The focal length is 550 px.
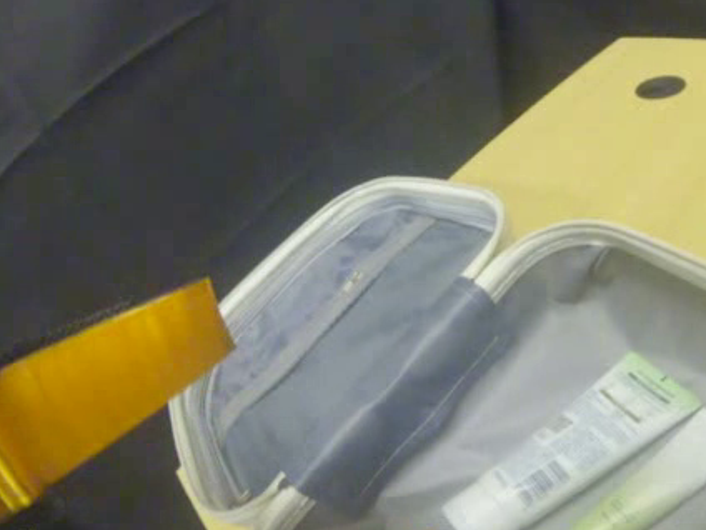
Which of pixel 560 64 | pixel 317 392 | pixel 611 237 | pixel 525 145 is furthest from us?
pixel 560 64

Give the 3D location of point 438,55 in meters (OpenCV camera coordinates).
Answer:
(0.136, -0.472, 0.992)

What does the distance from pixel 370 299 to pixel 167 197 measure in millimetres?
732

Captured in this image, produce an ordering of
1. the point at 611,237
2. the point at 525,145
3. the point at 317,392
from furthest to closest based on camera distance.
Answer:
the point at 525,145 > the point at 317,392 > the point at 611,237

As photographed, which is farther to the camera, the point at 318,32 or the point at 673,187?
the point at 318,32

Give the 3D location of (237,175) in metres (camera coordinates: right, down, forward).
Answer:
(-0.233, -0.189, 1.006)

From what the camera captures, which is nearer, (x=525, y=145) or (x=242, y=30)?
(x=525, y=145)

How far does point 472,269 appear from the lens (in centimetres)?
28.9

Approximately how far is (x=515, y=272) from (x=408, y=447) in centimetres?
12.3

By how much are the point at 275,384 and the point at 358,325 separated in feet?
0.248

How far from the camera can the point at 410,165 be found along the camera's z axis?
1.088 meters

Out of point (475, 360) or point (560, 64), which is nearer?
point (475, 360)

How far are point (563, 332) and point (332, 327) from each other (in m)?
0.162

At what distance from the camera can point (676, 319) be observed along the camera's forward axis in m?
0.230

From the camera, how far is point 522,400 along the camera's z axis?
0.902 feet

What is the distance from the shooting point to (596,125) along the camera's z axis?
0.462 metres

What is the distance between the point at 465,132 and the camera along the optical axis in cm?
109.4

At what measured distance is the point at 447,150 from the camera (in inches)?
43.21

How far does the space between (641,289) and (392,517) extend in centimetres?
20.1

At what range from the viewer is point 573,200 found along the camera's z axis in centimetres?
39.8

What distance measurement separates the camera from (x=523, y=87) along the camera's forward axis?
0.990 m

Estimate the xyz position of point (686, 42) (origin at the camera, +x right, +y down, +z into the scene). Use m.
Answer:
(0.351, -0.310, 0.481)

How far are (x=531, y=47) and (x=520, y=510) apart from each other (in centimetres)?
95.2
